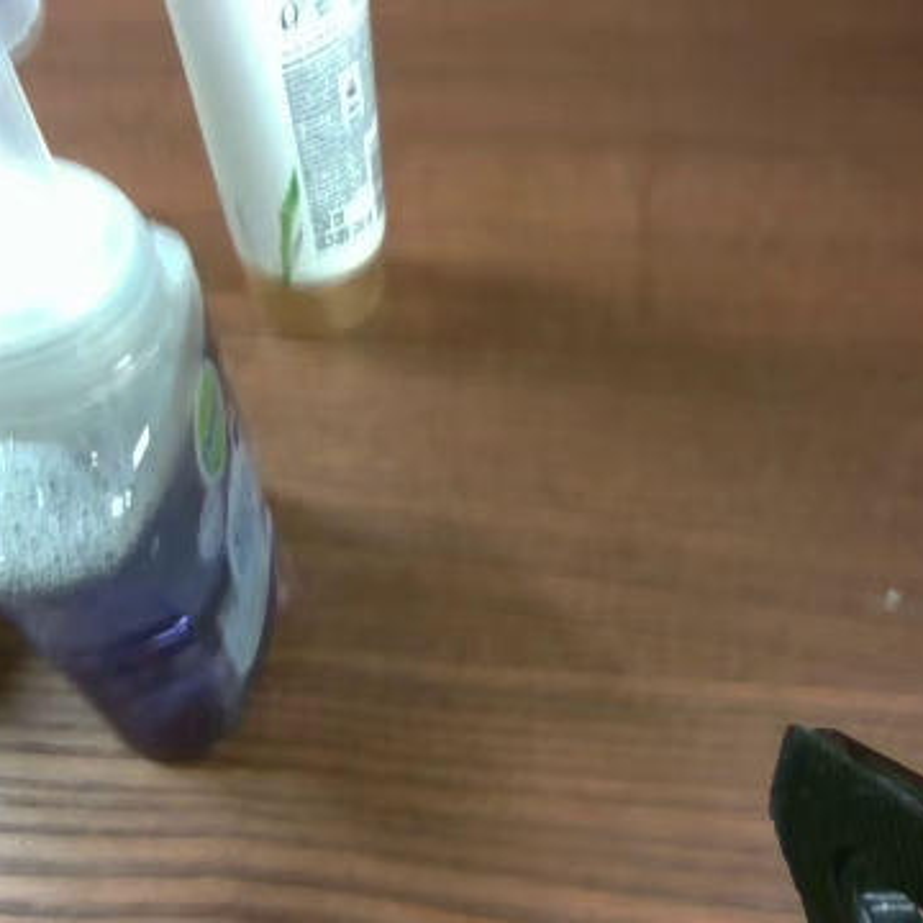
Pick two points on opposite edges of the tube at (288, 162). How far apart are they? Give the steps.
Actual size ≈ 4.7 cm
Edges: (214, 169), (380, 155)
Apparent size = √((380 - 214)² + (169 - 155)²) = 167 px
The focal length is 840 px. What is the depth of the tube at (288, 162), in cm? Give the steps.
Distance from the camera = focal length · actual size / apparent size = 840 · 4.7 / 167 = 23.6 cm
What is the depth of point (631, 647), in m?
0.214
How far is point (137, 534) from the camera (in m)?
0.132
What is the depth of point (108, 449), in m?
0.130
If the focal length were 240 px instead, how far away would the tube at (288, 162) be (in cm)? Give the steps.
Distance from the camera = focal length · actual size / apparent size = 240 · 4.7 / 167 = 6.8 cm
